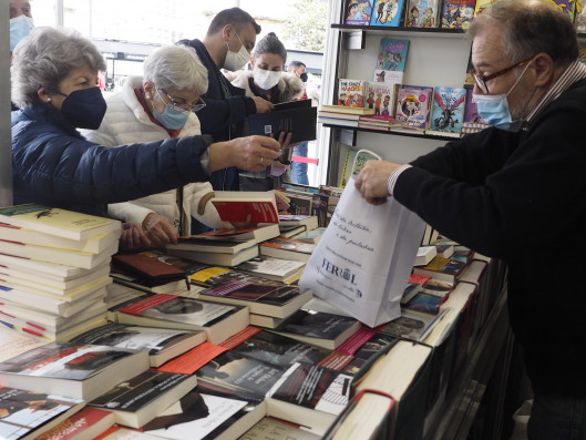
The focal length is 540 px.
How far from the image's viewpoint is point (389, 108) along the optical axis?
345cm

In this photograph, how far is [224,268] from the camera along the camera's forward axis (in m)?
1.66

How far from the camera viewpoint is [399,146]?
3.62 metres

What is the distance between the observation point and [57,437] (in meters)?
0.85

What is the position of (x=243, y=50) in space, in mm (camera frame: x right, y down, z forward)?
(-289, -990, 3168)

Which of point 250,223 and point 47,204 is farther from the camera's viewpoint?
point 250,223

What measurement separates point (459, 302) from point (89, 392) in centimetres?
103

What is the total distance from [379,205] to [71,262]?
0.72m

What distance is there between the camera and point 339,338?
4.12 feet

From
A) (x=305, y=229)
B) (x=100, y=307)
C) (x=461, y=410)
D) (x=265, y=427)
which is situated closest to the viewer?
(x=265, y=427)

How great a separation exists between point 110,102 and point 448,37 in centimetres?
218

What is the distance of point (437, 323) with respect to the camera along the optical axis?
4.50 ft

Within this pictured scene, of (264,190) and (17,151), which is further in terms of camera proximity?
(264,190)

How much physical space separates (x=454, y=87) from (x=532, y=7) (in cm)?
213

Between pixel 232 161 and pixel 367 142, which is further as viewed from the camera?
pixel 367 142

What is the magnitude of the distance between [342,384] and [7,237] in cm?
84

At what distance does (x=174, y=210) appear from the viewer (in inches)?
86.9

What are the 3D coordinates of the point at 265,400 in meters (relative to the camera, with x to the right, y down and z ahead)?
(-0.05, 0.33, 1.00)

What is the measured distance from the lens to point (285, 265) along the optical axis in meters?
1.70

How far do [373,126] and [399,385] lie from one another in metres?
2.57

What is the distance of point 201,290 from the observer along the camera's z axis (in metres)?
1.45

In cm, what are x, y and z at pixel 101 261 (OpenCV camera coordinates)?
(-44, 9, 128)

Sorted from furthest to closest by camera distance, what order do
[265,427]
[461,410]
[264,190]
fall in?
[264,190] > [461,410] > [265,427]
